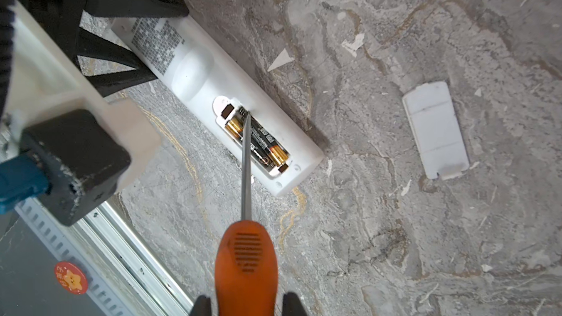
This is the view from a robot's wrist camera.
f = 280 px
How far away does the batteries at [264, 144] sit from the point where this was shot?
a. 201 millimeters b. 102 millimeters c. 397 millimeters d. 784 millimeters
a.
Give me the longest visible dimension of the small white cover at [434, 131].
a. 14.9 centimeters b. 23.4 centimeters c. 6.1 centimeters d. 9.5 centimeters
c.
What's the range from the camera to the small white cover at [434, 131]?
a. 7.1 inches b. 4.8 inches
a.
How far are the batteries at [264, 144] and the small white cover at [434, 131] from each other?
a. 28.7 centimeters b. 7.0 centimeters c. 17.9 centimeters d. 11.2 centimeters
d.
